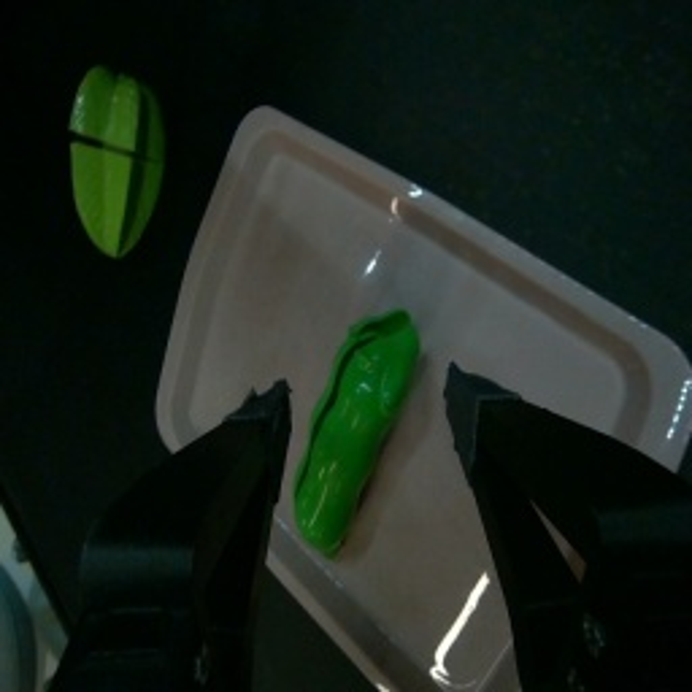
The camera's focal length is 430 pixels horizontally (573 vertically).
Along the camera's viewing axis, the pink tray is 23 centimeters out.
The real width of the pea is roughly 3 centimeters.
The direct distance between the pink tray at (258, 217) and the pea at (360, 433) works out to 11 centimeters.
